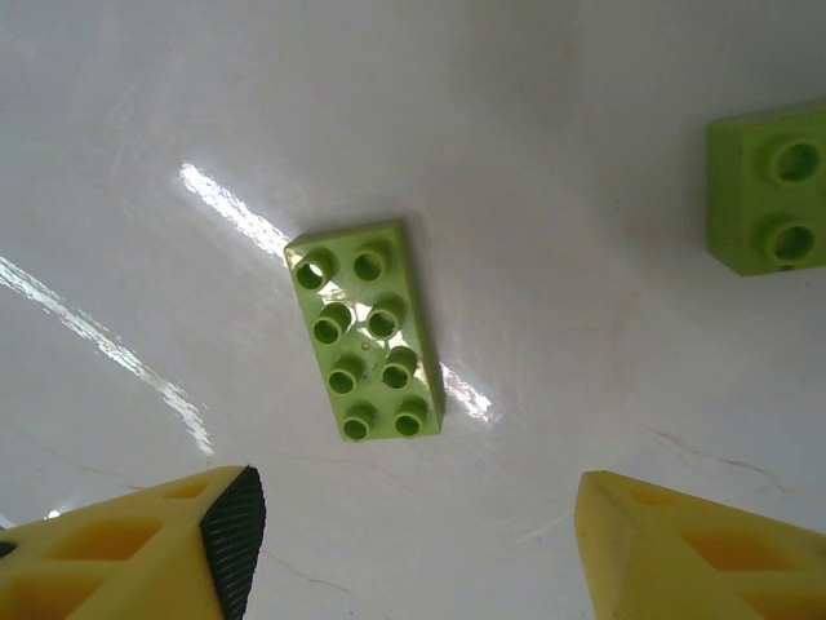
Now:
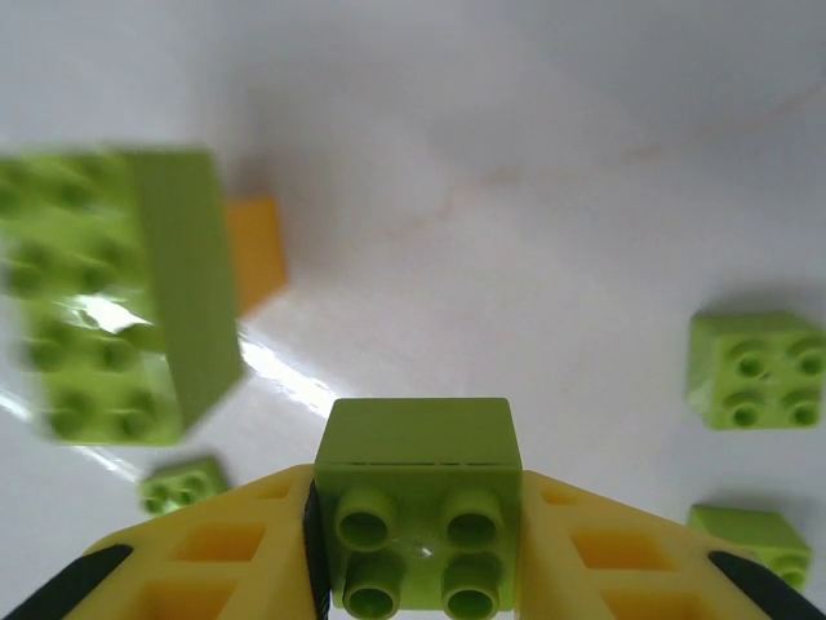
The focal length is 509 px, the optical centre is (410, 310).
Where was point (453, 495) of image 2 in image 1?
moved
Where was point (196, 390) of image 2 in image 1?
moved
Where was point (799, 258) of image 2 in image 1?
out of view
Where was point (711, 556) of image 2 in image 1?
on the gripper
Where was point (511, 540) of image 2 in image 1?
on the gripper
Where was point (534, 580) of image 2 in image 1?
on the gripper
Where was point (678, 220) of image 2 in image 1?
out of view
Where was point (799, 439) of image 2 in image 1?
out of view
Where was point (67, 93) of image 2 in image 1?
out of view
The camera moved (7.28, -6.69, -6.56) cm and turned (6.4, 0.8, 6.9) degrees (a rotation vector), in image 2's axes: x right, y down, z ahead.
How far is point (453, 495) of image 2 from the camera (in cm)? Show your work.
In image 1: it moved, so can't triangulate
Depth: about 7.6 cm
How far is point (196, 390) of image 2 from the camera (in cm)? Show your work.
In image 1: it moved, so can't triangulate
Depth: about 11.5 cm
